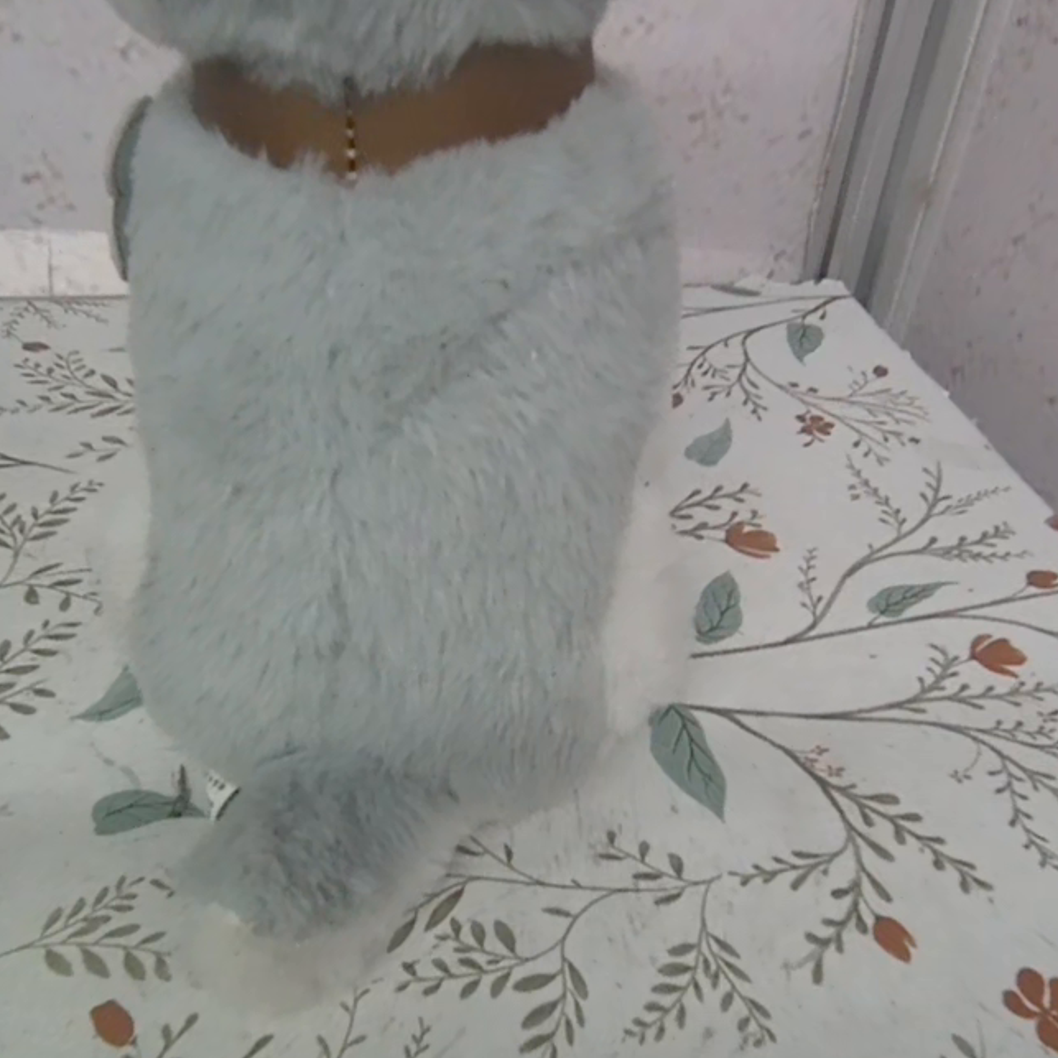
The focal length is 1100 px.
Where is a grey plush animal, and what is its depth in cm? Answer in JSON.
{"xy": [394, 484], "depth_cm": 19.0}
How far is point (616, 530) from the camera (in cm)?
21.3
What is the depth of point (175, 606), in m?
0.209
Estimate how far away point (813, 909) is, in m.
0.234
